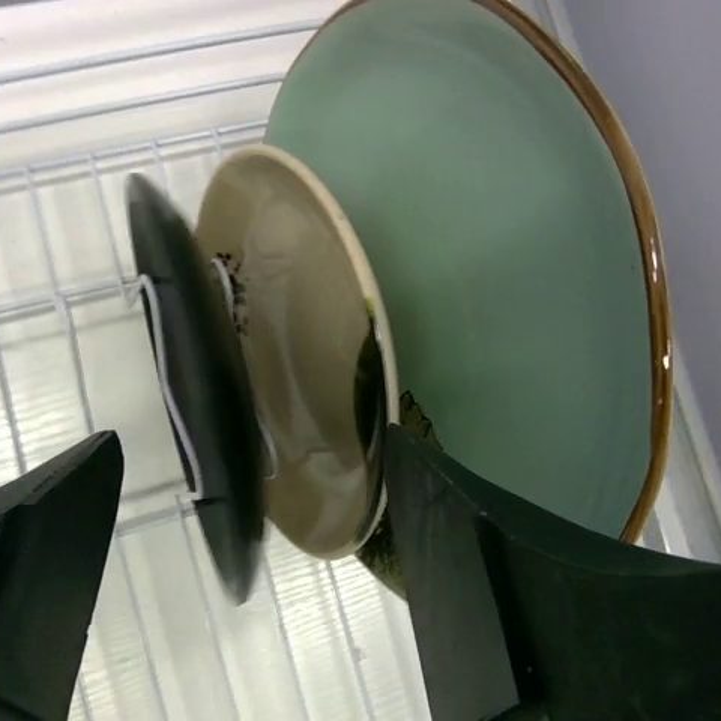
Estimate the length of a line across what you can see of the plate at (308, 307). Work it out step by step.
Physical span ≈ 13.2 cm
Edge pixels: (259, 146), (360, 544)
Apparent span = √((360 − 259)² + (544 − 146)²) = 411 px
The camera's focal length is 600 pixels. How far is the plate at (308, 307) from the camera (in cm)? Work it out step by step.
Depth = focal length × physical span / apparent span = 600 × 13.2 / 411 = 19.3 cm
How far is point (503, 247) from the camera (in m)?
0.155
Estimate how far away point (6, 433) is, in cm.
28.7
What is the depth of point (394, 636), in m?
0.303
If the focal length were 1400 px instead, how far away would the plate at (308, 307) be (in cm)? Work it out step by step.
Depth = focal length × physical span / apparent span = 1400 × 13.2 / 411 = 45.0 cm
